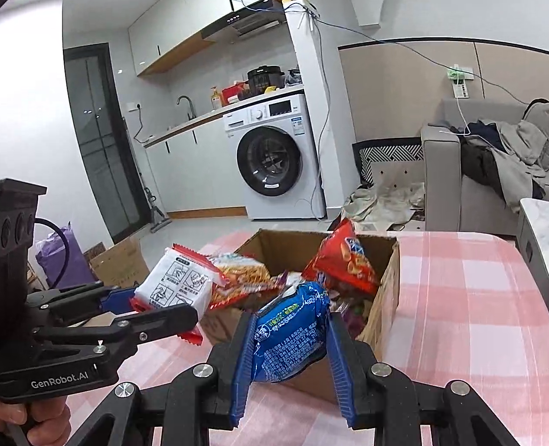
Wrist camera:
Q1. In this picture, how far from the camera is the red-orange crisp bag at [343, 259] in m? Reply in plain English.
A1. The distance between the camera and the red-orange crisp bag at [343, 259] comes out to 0.24 metres.

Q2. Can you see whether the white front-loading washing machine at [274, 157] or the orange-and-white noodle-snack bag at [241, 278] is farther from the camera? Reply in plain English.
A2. Ranking the white front-loading washing machine at [274, 157] and the orange-and-white noodle-snack bag at [241, 278] by depth, the farther comes out as the white front-loading washing machine.

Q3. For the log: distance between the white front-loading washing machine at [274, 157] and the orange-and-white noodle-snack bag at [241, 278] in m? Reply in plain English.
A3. Measured in 3D, the distance from the white front-loading washing machine at [274, 157] to the orange-and-white noodle-snack bag at [241, 278] is 1.78 metres.

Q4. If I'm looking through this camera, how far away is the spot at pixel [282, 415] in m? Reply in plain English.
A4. From the viewpoint of this photo, the spot at pixel [282, 415] is 0.21 metres away.

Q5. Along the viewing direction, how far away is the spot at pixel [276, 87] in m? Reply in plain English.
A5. The spot at pixel [276, 87] lies at roughly 1.78 metres from the camera.

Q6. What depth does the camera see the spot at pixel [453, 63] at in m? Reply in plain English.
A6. In this image, the depth of the spot at pixel [453, 63] is roughly 1.37 metres.

